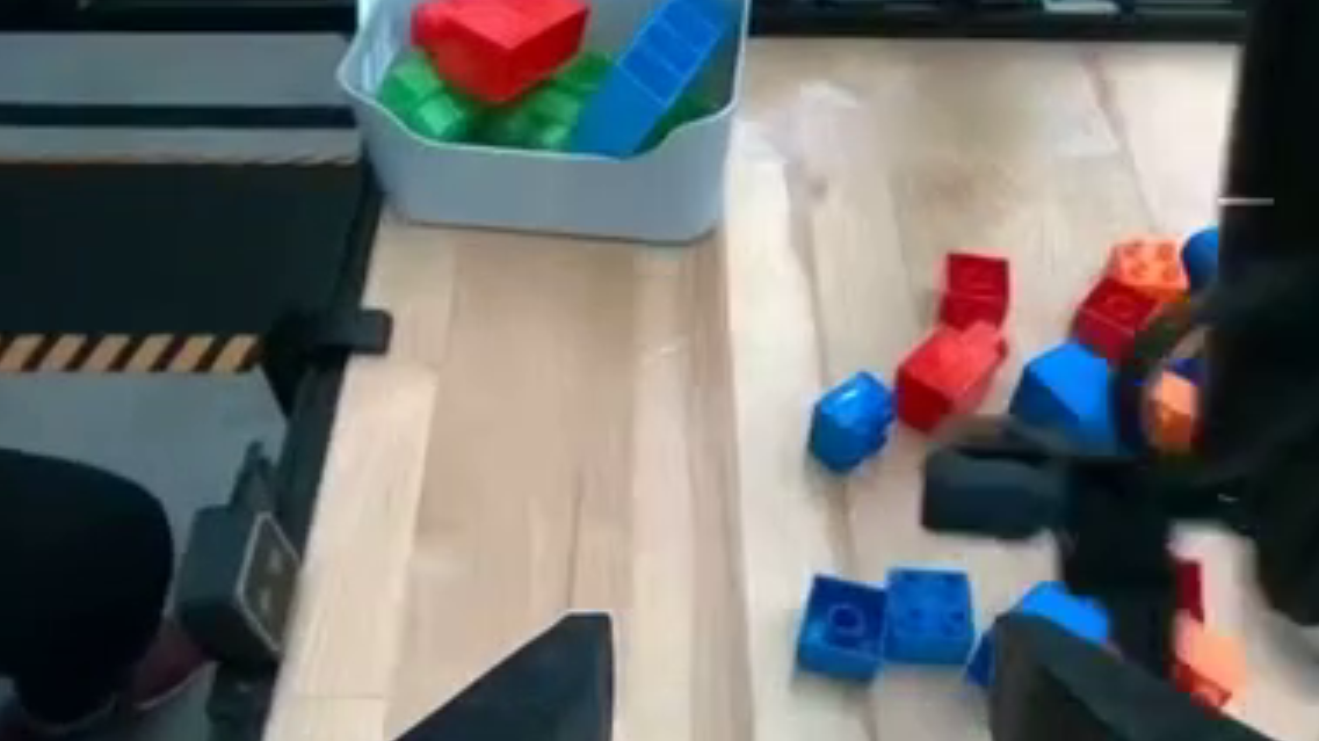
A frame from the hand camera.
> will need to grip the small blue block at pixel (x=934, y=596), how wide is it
About 32 mm
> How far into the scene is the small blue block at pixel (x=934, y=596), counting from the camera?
About 446 mm
